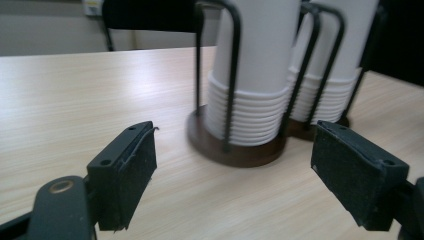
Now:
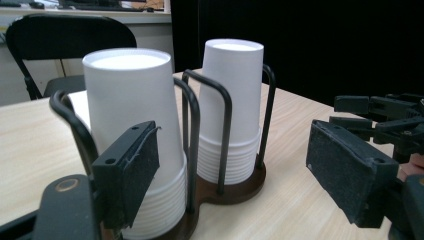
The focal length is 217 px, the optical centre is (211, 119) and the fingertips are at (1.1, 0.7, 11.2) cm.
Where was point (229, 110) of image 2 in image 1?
[341, 36]
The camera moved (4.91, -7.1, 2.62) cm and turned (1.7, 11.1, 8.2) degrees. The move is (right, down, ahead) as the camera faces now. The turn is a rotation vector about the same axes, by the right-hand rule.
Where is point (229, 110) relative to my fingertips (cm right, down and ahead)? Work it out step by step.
Same point in image 1: (341, 36)
Lens distortion: small
Without the rotation = (341, 36) rotated by (-1.7, -11.1, -8.2) degrees = (277, 37)
Parallax in y = 37 − 110 = -73 px
Pixels from centre = 37 − 119 = -82 px
Depth = (focal length × move down − pixels from centre × move ahead) ÷ parallax = (217 × (-7.1) − (-82) × 2.62) ÷ (-73) = (-1540.7 − (-214.84)) ÷ (-73) = -1325.86 ÷ (-73) = 18.2 cm
Right of the camera = (x − centre x) × depth ÷ focal length = (229 − 211) × 18.2 ÷ 217 = 1.5 cm
Down from the camera = (y − centre y) × depth ÷ focal length = (110 − 119) × 18.2 ÷ 217 = -0.8 cm
From the fingertips = (right, down, depth) − fingertips = (1.5, -0.8, 18.2) − (1.1, 0.7, 11.2) = (0.4, -1.5, 7.0) cm
Would the fingertips close on that exact spot? no
